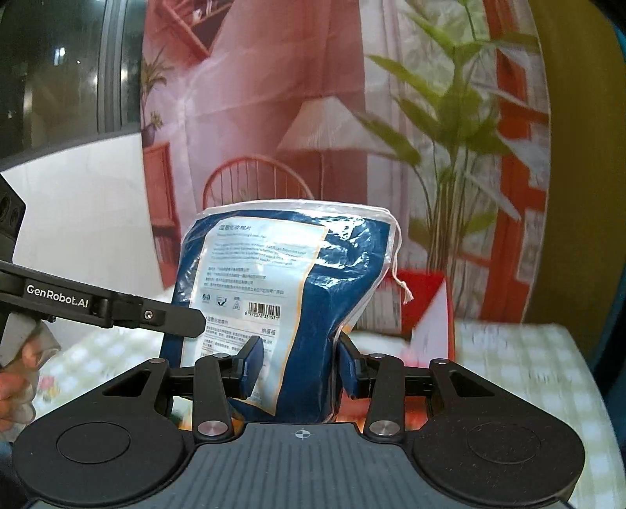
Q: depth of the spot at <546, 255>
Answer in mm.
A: About 446 mm.
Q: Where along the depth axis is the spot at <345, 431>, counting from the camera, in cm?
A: About 5.8 cm.
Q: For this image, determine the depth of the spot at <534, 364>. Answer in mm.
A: About 363 mm.
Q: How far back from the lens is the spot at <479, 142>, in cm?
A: About 44.7 cm.
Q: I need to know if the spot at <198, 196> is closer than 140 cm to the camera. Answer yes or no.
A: Yes.
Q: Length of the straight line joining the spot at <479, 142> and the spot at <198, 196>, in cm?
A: About 80.2 cm.
